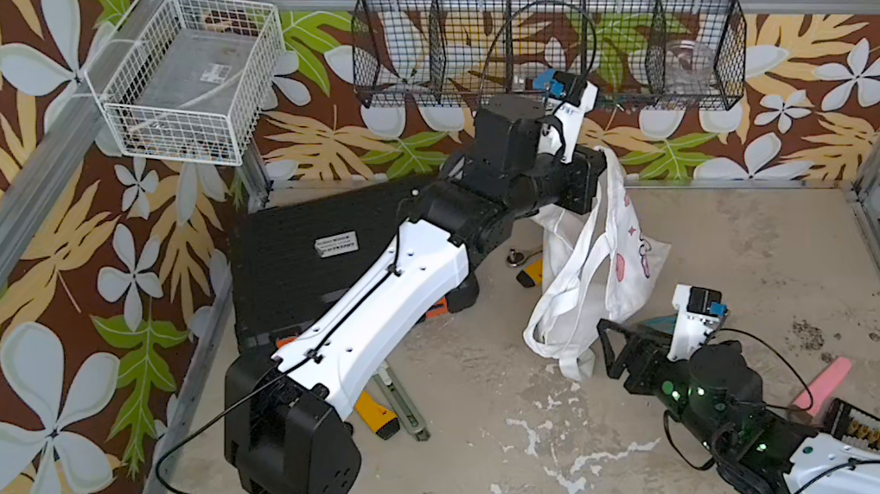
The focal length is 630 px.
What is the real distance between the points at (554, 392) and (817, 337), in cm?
43.7
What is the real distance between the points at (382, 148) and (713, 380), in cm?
81.1
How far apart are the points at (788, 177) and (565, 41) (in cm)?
56.8
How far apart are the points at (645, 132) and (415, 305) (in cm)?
76.5
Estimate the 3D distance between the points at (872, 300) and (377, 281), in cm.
89.7
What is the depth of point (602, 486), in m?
0.874
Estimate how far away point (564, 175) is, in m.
0.693
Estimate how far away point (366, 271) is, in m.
0.538
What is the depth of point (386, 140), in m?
1.198
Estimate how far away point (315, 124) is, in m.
1.163
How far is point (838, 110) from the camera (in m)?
1.138
